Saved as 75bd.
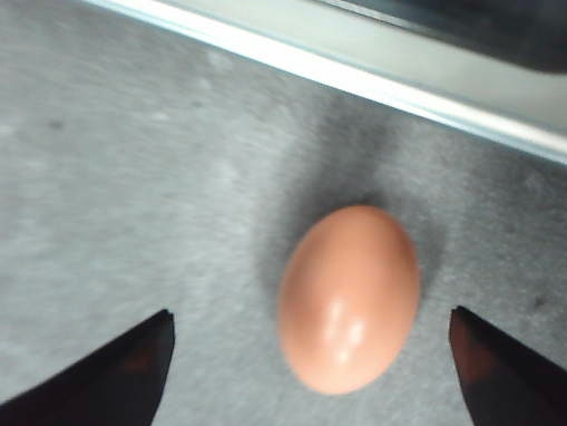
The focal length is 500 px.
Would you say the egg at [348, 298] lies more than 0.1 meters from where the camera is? yes
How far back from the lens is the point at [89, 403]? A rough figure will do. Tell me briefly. Depth: 0.09 meters.
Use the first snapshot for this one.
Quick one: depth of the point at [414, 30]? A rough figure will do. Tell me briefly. Maybe 0.12 meters.
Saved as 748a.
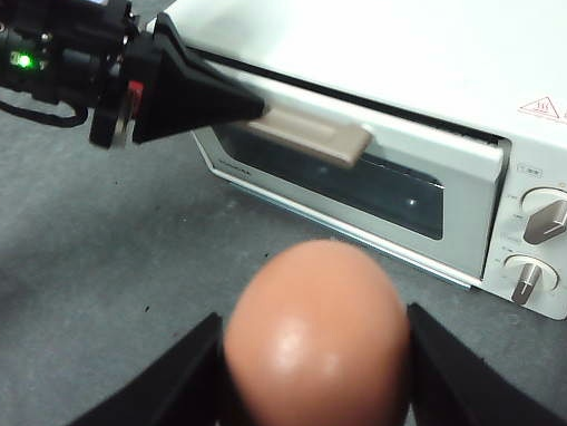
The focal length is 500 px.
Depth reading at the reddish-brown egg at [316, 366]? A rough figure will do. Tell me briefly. 0.09 meters from the camera.
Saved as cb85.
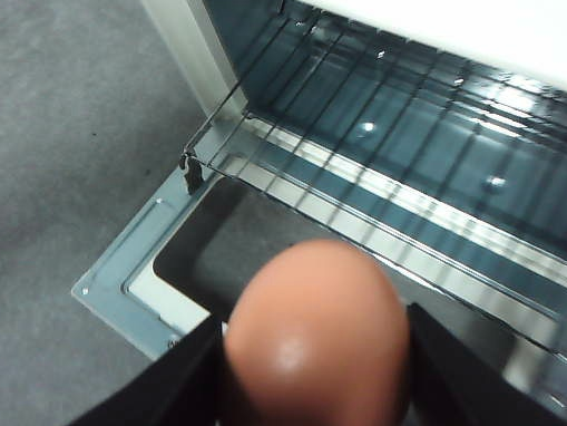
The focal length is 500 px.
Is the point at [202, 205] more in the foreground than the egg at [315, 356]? no
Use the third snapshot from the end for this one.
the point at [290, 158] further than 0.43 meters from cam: no
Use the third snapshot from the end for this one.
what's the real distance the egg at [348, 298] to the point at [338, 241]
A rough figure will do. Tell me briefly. About 0.02 meters.
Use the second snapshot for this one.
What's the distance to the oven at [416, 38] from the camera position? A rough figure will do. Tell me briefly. Looks like 0.34 meters.
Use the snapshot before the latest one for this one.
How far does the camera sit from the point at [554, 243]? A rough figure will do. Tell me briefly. Depth: 0.31 meters.
